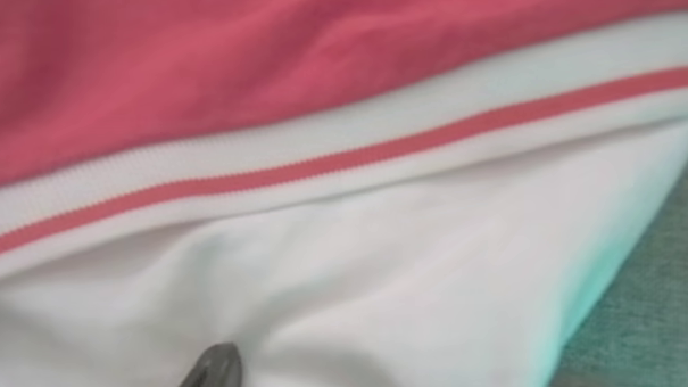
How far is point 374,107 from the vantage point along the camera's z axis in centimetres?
11.1

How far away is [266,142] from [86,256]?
1.54 inches

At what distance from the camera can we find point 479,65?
108 millimetres

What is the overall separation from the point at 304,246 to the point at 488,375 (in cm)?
4.0

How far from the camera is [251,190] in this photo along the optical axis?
108 mm

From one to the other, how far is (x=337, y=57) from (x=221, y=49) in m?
0.022

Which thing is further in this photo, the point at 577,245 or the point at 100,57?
the point at 100,57

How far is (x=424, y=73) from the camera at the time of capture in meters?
0.110

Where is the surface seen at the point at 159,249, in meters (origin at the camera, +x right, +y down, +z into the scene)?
(-0.034, 0.010, 0.102)

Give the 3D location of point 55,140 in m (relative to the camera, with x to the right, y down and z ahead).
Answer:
(-0.053, -0.010, 0.107)

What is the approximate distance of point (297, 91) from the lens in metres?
0.114

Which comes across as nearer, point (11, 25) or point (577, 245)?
point (577, 245)

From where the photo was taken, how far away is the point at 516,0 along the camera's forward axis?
10.8 cm

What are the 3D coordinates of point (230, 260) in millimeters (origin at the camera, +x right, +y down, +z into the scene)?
(-21, 12, 102)

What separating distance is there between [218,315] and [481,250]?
0.157ft

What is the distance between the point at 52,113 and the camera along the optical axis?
111mm

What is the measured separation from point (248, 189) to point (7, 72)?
5.0 cm

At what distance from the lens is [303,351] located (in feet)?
0.307

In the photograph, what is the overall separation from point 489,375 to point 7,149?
0.093 metres

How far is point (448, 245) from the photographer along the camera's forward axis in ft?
0.319

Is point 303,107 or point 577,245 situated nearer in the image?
point 577,245
